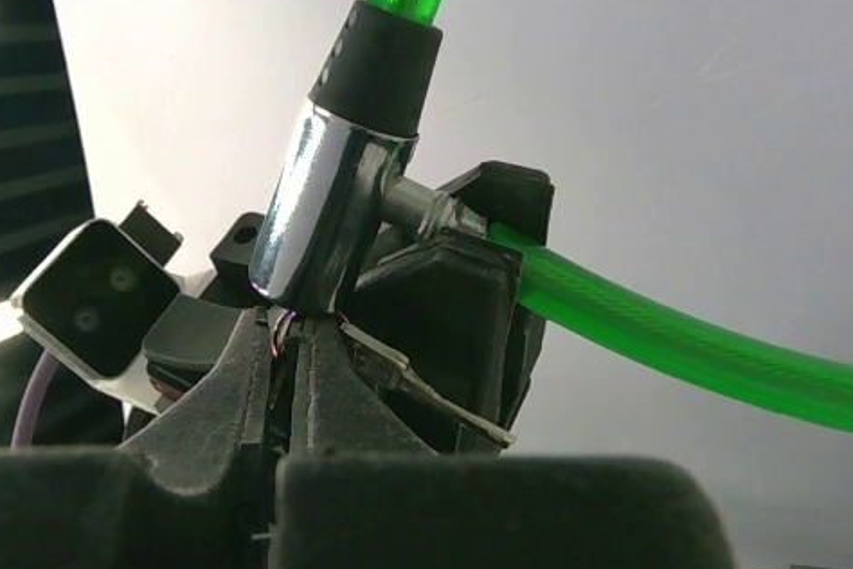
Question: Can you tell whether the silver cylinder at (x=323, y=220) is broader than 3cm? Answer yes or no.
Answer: No.

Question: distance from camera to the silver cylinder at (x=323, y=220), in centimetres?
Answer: 12.5cm.

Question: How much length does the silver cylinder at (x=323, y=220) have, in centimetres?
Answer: 3.5cm.

